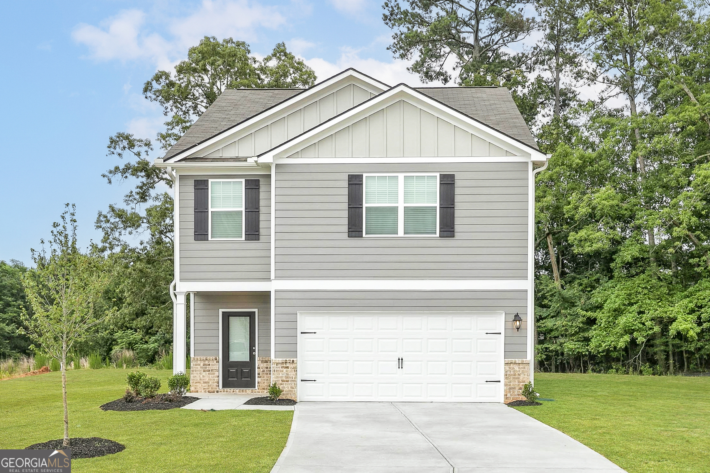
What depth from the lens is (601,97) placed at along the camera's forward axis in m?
26.9

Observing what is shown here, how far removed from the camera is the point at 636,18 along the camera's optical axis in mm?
23062

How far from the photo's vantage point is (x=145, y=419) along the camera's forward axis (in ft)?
36.4

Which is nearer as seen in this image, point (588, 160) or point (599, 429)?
point (599, 429)

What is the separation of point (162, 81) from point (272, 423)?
20.6 metres

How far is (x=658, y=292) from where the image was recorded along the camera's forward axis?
21.8m

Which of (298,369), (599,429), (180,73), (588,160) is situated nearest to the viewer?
(599,429)

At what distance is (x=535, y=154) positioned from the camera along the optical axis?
43.8ft

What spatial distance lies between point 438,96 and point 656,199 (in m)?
10.3

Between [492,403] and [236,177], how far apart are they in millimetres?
7645

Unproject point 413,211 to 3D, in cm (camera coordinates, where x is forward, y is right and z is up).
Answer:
(1357, 127, 55)

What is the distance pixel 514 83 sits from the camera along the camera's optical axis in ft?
90.6

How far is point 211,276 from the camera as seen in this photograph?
47.0ft

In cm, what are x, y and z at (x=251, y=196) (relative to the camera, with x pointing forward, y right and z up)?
(1441, -240, 94)

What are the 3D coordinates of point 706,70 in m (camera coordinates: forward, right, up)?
(21.69, 12.29, 5.80)

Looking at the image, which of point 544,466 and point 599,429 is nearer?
point 544,466

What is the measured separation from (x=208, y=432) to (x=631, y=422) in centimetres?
732

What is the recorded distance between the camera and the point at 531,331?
13.4 meters

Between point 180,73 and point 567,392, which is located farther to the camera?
point 180,73

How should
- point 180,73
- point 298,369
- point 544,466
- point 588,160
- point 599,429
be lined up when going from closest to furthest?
point 544,466 → point 599,429 → point 298,369 → point 588,160 → point 180,73

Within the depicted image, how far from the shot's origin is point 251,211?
14.4m

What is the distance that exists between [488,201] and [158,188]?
1763 centimetres

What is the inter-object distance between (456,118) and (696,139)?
13.8 m
